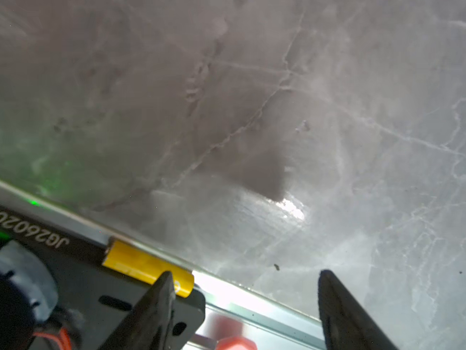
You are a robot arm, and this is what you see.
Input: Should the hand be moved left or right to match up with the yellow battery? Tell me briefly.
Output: Left!
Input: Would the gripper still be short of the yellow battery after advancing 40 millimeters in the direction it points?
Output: No.
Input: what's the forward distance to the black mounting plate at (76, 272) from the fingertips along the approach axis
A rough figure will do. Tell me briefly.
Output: Looks like 10 millimeters.
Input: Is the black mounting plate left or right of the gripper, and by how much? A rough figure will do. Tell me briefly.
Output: Just about 73 millimeters left.
